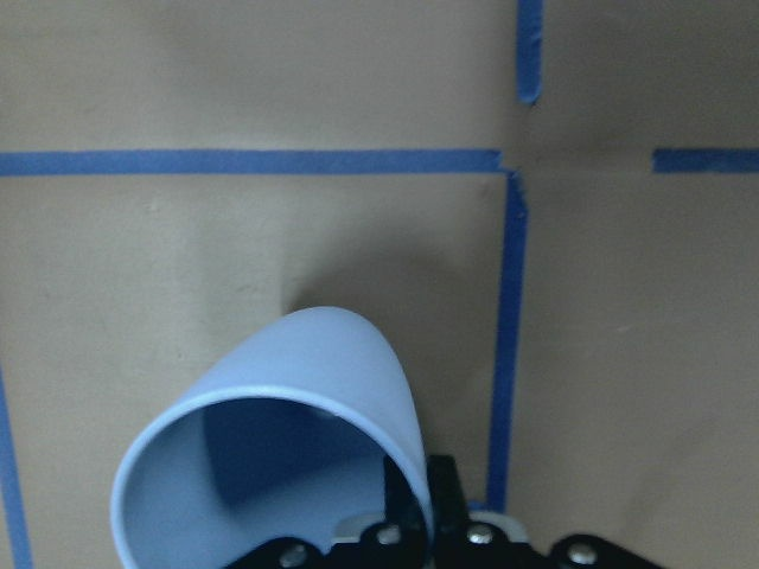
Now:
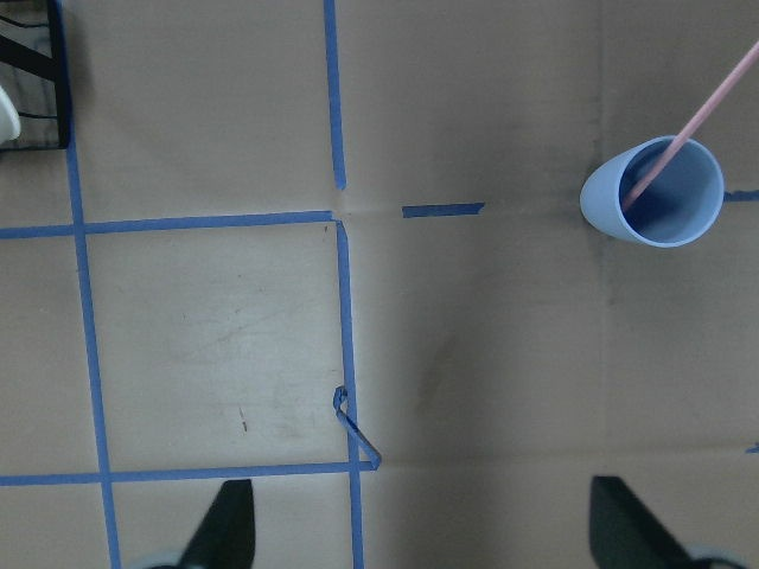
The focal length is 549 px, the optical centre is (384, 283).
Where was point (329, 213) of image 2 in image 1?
[494, 157]
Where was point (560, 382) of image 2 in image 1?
out of view
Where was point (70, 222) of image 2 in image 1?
out of view
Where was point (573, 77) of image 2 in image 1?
out of view
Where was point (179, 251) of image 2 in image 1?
[172, 222]
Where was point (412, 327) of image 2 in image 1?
[634, 393]
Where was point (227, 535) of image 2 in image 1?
on the gripper
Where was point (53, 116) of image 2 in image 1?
out of view
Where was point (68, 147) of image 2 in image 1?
out of view
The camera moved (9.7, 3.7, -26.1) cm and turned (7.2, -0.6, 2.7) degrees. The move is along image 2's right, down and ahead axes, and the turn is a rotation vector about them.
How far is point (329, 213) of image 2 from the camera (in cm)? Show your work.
In image 1: (494, 157)
Lens distortion: small
Without the rotation = (494, 157) rotated by (-7.2, 0.6, -2.7) degrees = (493, 223)
Parallax in x = 493 − 329 = 164 px
Pixels from centre = 493 − 384 = 109 px
Depth = (focal length × move right − pixels from centre × move ahead) ÷ parallax = (549 × 9.7 − 109 × (-26.1)) ÷ 164 = (5325.3 − (-2844.9)) ÷ 164 = 8170.2 ÷ 164 = 49.8 cm
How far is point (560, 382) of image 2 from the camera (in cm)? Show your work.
In image 1: out of view, so can't triangulate
Depth ≈ 51.3 cm
